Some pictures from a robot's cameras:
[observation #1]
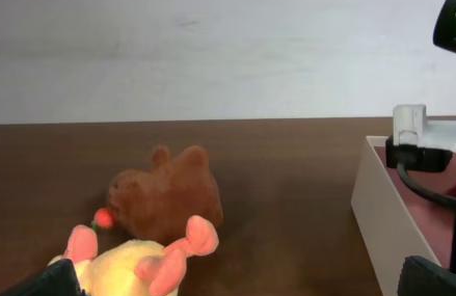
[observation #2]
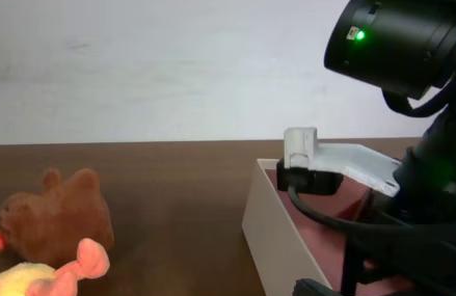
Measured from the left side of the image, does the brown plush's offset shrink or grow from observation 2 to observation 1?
grow
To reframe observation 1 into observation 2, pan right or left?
right
